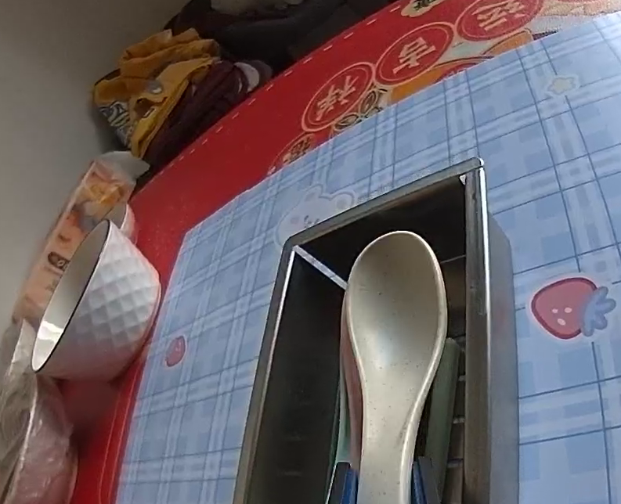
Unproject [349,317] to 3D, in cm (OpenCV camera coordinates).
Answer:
(1.3, 2.1, 15.5)

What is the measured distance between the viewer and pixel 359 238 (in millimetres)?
197

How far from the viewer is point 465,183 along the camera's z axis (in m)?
0.16

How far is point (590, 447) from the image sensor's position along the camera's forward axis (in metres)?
0.12

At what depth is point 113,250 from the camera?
37.0cm

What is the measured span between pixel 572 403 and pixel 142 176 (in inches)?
29.36

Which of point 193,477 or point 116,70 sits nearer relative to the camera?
point 193,477

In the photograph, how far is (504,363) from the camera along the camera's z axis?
0.432 ft

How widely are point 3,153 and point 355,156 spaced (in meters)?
0.74

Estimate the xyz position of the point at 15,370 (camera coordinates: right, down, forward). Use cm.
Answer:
(-34.1, 11.1, 46.6)

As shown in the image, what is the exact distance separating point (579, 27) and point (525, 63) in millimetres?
43

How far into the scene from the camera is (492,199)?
202 millimetres

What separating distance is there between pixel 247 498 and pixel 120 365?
0.876ft

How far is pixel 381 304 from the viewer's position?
0.15m

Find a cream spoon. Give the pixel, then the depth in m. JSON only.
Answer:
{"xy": [393, 330], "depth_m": 0.143}

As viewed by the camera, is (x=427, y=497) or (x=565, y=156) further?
(x=565, y=156)

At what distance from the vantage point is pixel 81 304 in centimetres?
33.4

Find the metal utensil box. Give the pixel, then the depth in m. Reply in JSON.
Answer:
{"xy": [264, 377], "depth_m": 0.177}

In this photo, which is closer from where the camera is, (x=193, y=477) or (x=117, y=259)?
(x=193, y=477)
